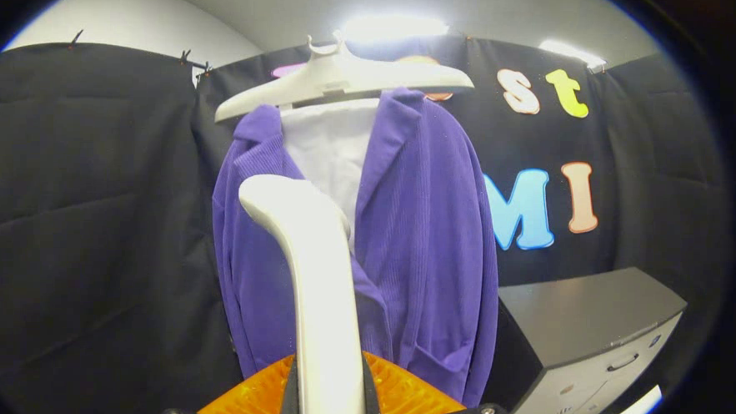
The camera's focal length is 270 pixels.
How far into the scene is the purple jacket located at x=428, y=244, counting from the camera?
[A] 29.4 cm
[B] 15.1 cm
[A]
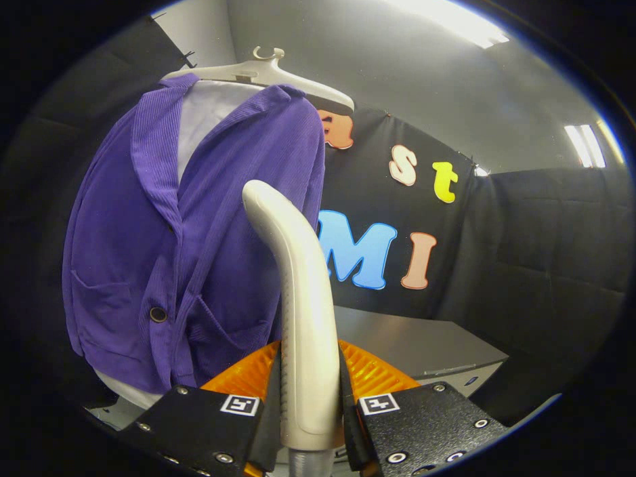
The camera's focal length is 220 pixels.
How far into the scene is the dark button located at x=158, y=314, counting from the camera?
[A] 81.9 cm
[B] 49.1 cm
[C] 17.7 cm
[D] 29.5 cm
[C]
